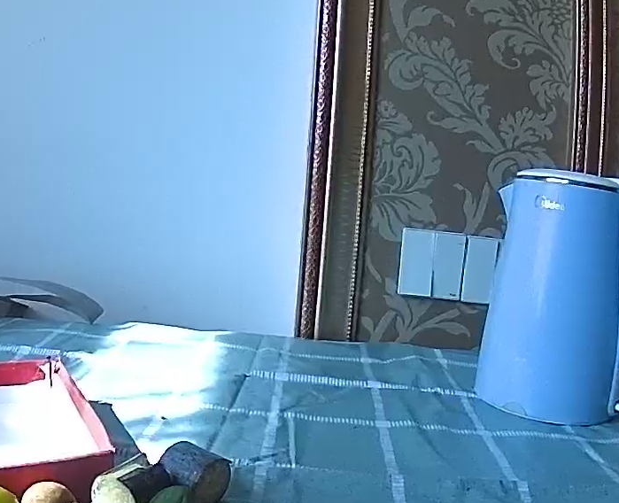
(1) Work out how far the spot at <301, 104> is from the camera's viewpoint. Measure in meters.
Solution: 0.932 meters.
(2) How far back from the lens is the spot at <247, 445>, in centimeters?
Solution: Around 46.1 centimeters.
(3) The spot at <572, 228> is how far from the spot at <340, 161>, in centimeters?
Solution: Around 36.1 centimeters.
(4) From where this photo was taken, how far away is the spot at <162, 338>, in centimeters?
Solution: About 74.4 centimeters from the camera.
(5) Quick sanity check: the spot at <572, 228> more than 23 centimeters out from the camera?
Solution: yes
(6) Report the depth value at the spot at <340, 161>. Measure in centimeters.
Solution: I'd say 86.6 centimeters.
